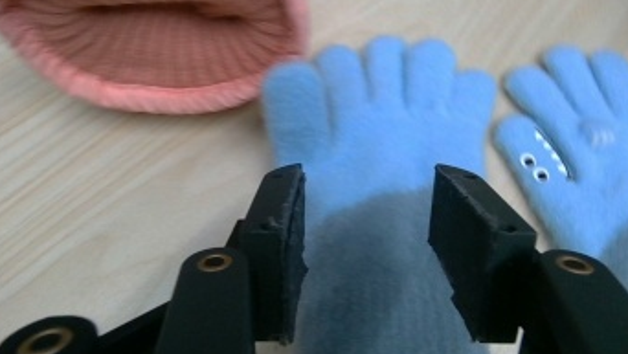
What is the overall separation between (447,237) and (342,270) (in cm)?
3.5

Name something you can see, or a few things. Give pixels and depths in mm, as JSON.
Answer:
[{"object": "worktop", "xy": [81, 191], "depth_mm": 144}, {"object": "blue glove", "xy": [382, 219], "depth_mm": 125}]

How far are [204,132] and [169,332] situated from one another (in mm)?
109

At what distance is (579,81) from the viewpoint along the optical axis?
0.163m

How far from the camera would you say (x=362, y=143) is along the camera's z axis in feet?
0.470

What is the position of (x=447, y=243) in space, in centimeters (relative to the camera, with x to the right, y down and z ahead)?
(3.1, 1.5, 9.2)

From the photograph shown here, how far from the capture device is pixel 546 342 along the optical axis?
0.207 ft

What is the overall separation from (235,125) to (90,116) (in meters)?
0.056

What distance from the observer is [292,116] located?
0.428 ft

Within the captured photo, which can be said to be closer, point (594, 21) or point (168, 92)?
point (168, 92)

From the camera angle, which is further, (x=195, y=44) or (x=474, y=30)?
(x=474, y=30)

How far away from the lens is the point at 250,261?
72 mm

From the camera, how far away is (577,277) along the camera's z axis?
0.206 feet

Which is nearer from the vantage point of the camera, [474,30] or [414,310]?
[414,310]

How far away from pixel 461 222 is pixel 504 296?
17mm

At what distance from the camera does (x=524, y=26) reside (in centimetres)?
18.2

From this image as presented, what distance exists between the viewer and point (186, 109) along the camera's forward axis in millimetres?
145

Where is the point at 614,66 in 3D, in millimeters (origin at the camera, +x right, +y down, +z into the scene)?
(132, -49, 167)
